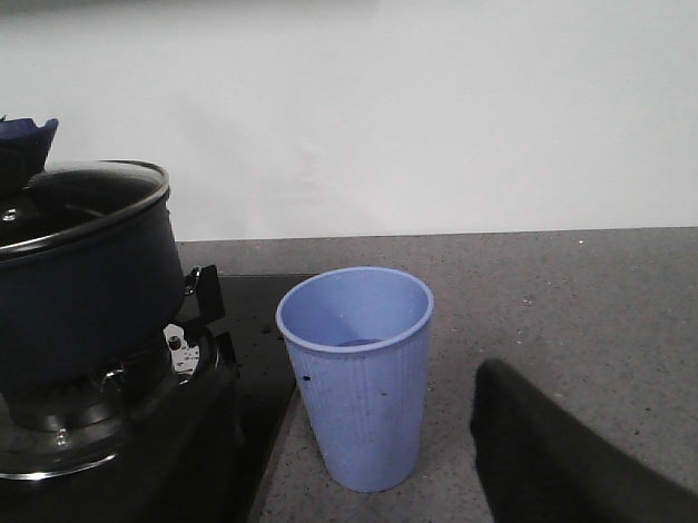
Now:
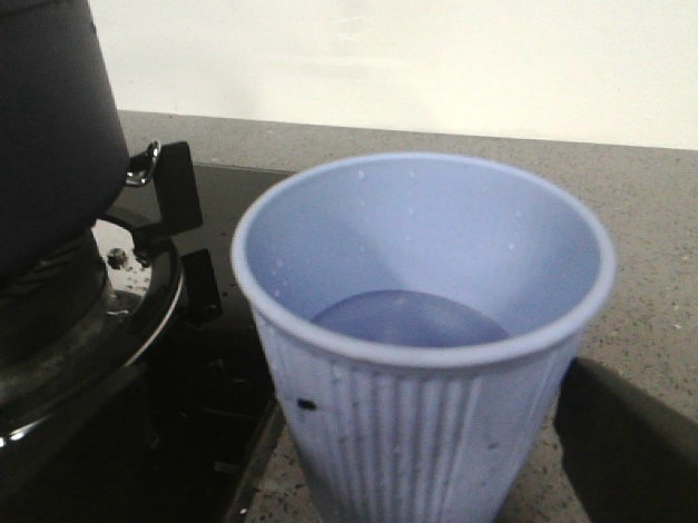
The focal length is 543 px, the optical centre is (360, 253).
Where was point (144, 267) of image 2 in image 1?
[192, 346]
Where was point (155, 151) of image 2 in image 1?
[197, 273]
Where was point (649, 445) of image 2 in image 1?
on the gripper
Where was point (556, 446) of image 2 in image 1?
[443, 411]
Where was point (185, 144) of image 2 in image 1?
[213, 266]
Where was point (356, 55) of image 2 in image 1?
[314, 189]
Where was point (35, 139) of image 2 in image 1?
[155, 277]
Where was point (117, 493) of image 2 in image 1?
on the gripper
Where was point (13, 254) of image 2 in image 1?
[146, 336]
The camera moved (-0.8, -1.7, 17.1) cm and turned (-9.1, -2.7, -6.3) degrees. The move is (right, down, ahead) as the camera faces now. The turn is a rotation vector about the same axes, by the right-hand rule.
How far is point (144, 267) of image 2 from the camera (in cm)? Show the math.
Match in image 1: (192, 346)
Lens distortion: small
With the camera's turn undone = (192, 346) rotated by (9.1, 2.7, 6.3) degrees = (217, 241)
Shift in x = 217 − 144 = 73 px
Pixels from centre = 217 − 360 = -143 px
Depth = (focal length × move right − pixels from centre × move ahead) ÷ shift = (543 × (-0.8) − (-143) × 17.1) ÷ 73 = (-434.4 − (-2445.3)) ÷ 73 = 2010.9 ÷ 73 = 27.5 cm
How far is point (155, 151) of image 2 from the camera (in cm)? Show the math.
Match in image 1: (197, 273)
Lens distortion: small
With the camera's turn undone = (197, 273) rotated by (9.1, 2.7, 6.3) degrees = (227, 170)
Shift in x = 227 − 155 = 72 px
Pixels from centre = 227 − 360 = -133 px
Depth = (focal length × move right − pixels from centre × move ahead) ÷ shift = (543 × (-0.8) − (-133) × 17.1) ÷ 72 = (-434.4 − (-2274.3)) ÷ 72 = 1839.9 ÷ 72 = 25.6 cm
